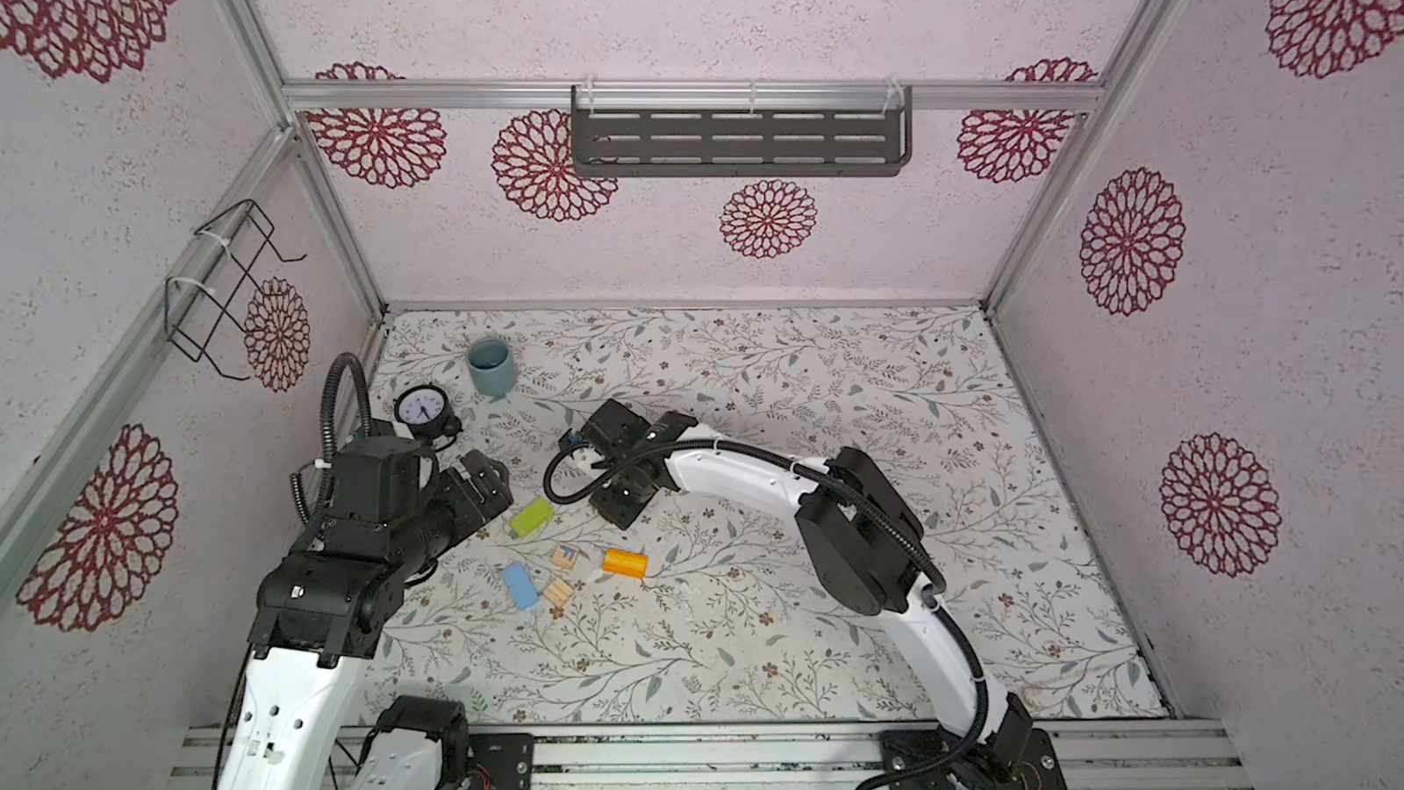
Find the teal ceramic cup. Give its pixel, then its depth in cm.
(494, 367), 105.6 cm
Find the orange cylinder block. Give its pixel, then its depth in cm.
(633, 565), 90.4 cm
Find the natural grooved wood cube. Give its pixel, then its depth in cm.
(558, 591), 87.9 cm
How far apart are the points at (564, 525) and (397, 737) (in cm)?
36.4
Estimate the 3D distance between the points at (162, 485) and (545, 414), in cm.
50.9
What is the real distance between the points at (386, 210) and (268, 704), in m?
0.87
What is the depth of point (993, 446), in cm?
104.3
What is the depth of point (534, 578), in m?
0.90
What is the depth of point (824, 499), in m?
0.57
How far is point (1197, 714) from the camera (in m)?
0.82
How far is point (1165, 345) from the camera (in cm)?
87.5
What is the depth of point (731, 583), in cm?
90.1
